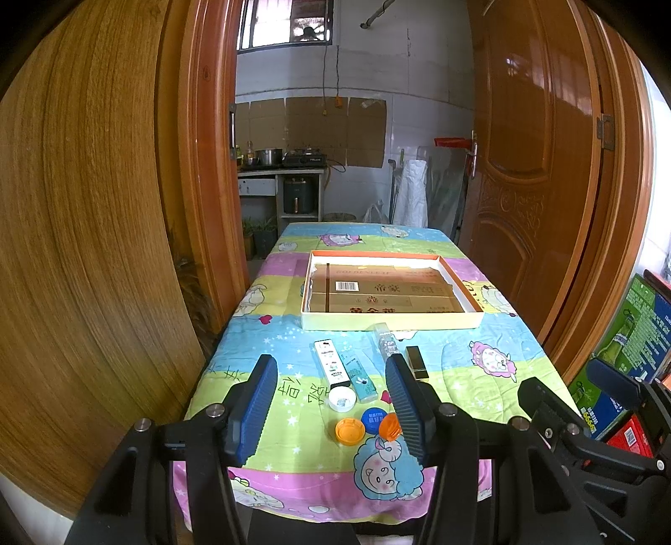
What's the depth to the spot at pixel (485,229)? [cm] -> 99.6 centimeters
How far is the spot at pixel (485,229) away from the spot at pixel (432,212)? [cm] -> 87.6 centimeters
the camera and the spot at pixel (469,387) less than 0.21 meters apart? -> no
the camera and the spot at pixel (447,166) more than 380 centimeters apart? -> no
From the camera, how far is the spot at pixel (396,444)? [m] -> 0.232 meters
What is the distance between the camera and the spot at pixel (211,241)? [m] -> 0.351 meters
